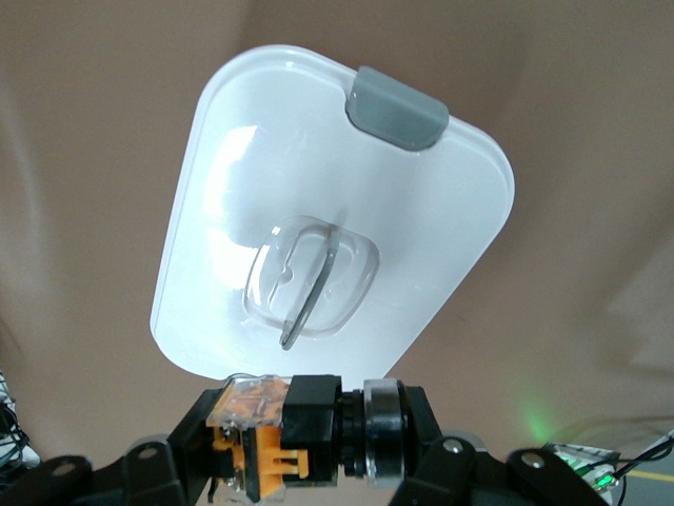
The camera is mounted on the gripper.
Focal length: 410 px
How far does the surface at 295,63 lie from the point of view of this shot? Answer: ~244 millimetres.
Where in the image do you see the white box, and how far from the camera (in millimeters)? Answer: 337,179, 285 millimetres
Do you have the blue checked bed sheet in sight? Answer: No.
